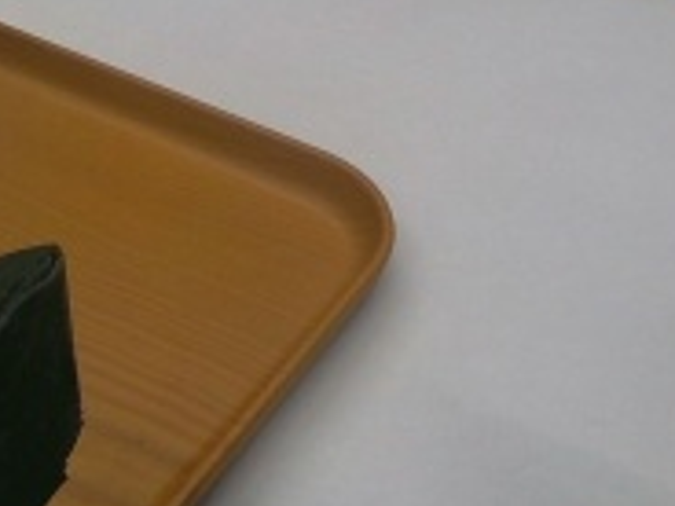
point (434, 152) observed depth (inches): 10
direct distance point (203, 9)–point (596, 397) (inches): 8
spatial distance point (225, 177) to point (229, 474) (inches): 4
